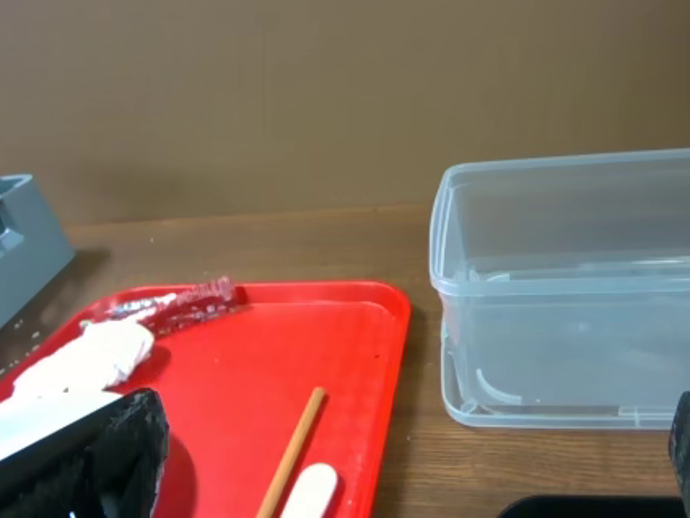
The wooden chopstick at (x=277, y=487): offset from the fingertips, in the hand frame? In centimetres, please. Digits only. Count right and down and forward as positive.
(-7.8, 18.2, 13.1)
